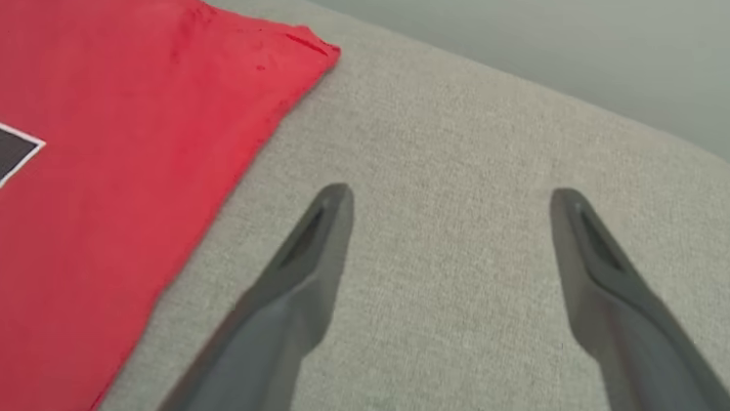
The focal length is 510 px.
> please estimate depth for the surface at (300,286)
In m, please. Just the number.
0.083
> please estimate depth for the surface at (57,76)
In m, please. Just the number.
0.296
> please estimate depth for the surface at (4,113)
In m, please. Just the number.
0.281
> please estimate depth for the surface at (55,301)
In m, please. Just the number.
0.238
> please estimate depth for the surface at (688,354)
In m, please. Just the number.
0.066
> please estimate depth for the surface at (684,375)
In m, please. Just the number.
0.063
